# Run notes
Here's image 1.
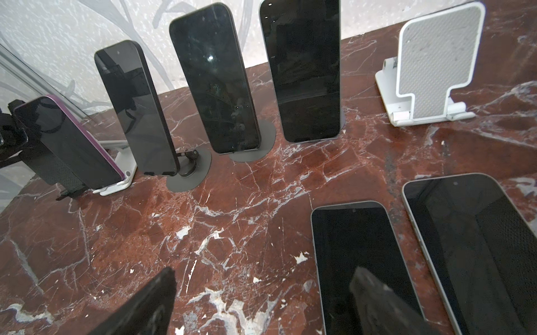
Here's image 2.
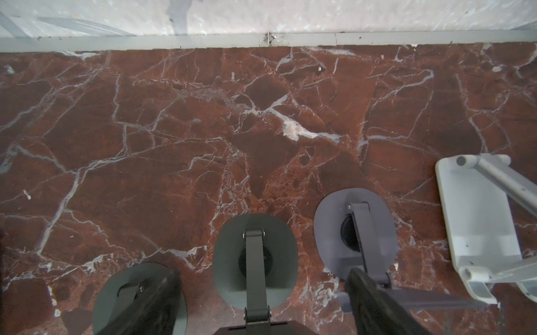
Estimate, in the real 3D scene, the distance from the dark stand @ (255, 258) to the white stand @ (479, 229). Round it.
Roughly 0.22 meters
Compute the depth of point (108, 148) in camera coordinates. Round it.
Roughly 0.20 meters
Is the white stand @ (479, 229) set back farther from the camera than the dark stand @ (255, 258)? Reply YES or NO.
YES
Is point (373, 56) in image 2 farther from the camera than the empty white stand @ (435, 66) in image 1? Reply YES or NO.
YES
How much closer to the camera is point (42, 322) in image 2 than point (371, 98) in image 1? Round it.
0.11 meters
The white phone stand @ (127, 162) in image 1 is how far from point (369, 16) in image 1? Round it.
Roughly 0.56 meters
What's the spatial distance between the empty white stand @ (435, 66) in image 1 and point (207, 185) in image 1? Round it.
Roughly 0.30 meters
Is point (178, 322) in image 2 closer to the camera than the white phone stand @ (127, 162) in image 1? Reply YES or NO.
YES
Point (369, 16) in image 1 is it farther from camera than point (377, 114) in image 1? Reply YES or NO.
YES
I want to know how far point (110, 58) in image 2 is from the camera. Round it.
Roughly 0.22 meters
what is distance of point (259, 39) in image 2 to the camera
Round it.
Roughly 0.25 meters
